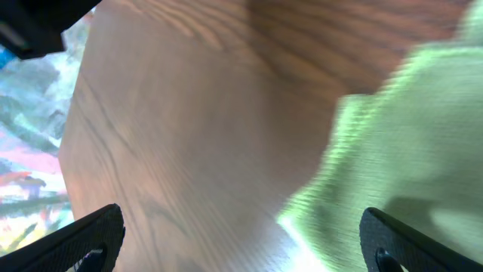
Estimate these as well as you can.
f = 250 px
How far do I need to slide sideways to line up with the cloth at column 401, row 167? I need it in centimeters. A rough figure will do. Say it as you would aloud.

right by nine centimetres

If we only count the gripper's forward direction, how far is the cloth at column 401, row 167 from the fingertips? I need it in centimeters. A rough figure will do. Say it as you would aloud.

four centimetres

